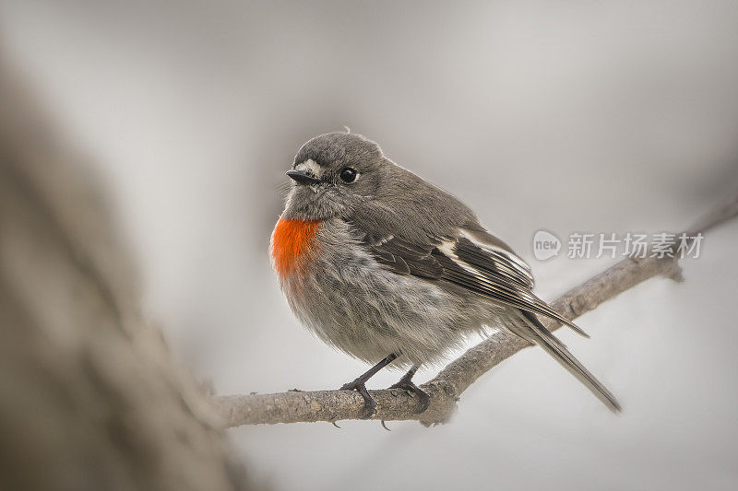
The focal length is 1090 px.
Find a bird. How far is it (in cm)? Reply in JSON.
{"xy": [399, 267], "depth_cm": 31.9}
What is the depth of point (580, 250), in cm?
35.7
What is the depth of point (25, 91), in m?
0.165
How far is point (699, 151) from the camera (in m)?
0.380
